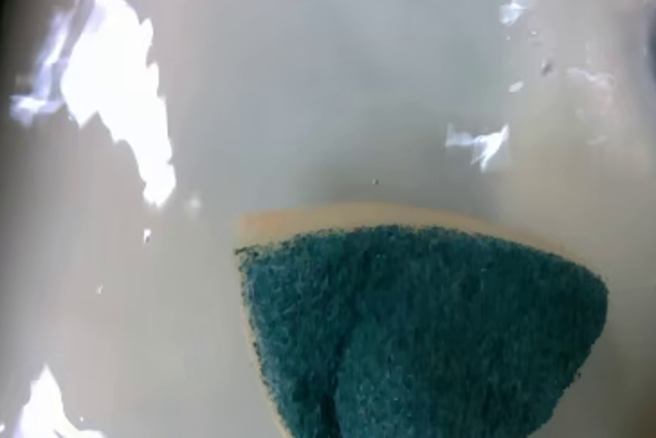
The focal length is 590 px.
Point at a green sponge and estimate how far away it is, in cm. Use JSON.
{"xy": [426, 325], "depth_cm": 9.8}
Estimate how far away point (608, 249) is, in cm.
12.1
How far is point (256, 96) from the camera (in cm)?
11.4
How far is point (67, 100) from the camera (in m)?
0.11
